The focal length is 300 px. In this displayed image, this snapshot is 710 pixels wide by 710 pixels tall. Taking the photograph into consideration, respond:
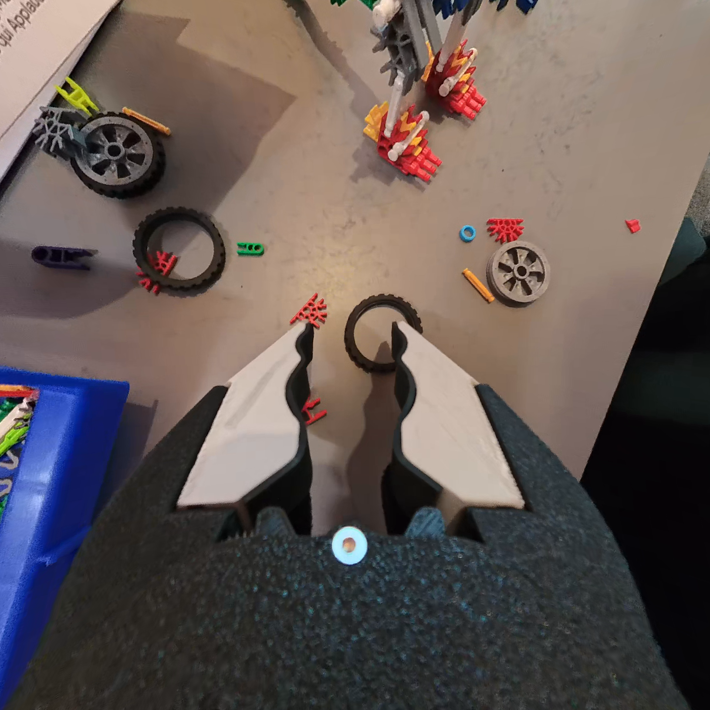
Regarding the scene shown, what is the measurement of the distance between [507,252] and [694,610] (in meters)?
0.206

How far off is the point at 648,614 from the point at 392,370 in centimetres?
19.1

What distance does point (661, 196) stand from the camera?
0.668 feet

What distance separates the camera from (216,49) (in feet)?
0.577

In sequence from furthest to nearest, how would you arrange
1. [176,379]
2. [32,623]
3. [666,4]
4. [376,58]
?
1. [666,4]
2. [376,58]
3. [176,379]
4. [32,623]

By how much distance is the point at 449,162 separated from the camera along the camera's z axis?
18.8 centimetres

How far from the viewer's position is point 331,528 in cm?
16.2

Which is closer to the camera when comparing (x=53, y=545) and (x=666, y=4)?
(x=53, y=545)

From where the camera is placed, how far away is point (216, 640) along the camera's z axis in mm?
41

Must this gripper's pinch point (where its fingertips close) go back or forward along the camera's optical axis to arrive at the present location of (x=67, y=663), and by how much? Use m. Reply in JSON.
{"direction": "back", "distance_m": 0.110}

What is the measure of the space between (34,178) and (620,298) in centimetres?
35.0

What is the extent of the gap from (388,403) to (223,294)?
111 millimetres

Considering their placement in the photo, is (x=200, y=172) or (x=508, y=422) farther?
(x=200, y=172)

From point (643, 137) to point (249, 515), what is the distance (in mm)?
321

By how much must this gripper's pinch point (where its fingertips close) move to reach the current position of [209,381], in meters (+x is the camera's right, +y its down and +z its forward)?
(-0.079, 0.030, 0.010)

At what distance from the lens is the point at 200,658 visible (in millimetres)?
40

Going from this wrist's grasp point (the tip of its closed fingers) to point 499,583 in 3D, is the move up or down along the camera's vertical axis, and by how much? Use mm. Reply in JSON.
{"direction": "down", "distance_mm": 51}

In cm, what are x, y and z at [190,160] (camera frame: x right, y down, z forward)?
(-9.3, -11.1, 16.9)

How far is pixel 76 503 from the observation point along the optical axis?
115 mm

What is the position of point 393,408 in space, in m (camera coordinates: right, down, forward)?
(0.022, 0.031, 0.172)

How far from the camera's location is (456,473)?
0.067 m

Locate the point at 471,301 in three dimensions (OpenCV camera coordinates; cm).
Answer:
(7.1, -3.2, 18.2)

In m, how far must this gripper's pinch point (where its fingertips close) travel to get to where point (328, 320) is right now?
0.026

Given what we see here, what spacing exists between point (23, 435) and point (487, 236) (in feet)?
0.880

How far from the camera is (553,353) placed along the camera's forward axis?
18.6 centimetres

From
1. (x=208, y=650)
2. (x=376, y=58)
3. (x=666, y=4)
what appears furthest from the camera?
(x=666, y=4)

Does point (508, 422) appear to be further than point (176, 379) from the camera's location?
No
